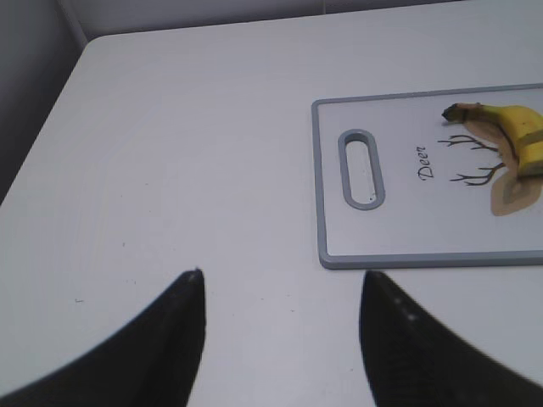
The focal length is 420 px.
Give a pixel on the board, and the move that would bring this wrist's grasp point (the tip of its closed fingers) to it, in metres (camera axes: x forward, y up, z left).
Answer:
(400,255), offset (0.242, -0.024, -0.107)

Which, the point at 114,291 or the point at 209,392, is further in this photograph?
the point at 114,291

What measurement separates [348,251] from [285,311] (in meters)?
0.08

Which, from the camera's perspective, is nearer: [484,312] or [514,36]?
[484,312]

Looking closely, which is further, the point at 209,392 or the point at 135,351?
the point at 209,392

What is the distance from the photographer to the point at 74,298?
0.38m

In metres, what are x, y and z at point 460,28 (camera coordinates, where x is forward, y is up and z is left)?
(0.581, 0.225, -0.258)

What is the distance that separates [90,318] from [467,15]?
612mm

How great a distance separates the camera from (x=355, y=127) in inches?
18.54

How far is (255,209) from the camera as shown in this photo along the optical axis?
41.9cm

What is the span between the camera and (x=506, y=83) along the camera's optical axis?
49.6 cm

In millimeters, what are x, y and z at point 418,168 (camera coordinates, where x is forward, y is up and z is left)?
(423, 23, -147)

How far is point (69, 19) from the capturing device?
671 mm

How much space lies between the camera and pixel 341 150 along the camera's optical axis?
0.45 meters

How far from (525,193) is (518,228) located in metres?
0.04

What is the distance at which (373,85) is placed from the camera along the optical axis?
20.62 inches

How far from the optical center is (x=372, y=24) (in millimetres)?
615

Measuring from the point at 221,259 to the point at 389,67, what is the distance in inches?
13.32
